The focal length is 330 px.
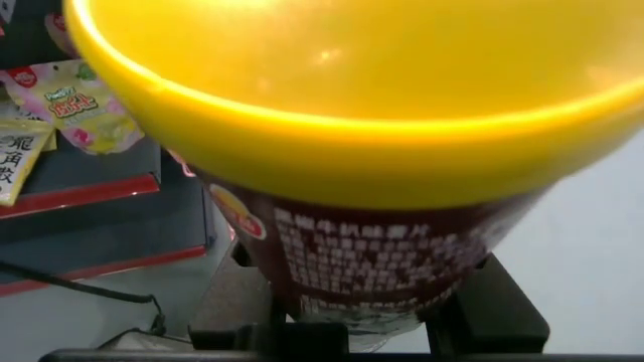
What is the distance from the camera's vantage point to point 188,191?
1098 mm

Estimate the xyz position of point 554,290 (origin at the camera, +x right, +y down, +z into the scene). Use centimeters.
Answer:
(85.6, 39.2, 119.5)

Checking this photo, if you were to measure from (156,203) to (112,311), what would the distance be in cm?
33.9

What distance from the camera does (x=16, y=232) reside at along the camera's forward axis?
3.342 feet

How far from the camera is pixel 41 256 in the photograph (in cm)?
100.0

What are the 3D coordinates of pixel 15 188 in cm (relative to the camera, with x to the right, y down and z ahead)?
(-59.7, 1.1, 64.8)

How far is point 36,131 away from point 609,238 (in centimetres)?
185.0

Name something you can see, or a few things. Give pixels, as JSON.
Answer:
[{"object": "yellow lid", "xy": [382, 166]}]

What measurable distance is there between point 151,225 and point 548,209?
1.48 meters

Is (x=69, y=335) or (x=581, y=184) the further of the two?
(x=581, y=184)

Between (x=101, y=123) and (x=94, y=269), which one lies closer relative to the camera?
(x=101, y=123)

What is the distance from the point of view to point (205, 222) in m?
1.08

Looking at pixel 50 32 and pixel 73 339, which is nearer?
pixel 50 32

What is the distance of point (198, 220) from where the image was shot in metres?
1.06

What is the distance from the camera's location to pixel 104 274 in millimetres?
1032

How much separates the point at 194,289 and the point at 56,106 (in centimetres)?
66.7

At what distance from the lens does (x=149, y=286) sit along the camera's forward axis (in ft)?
3.41

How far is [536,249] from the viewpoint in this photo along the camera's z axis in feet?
4.09
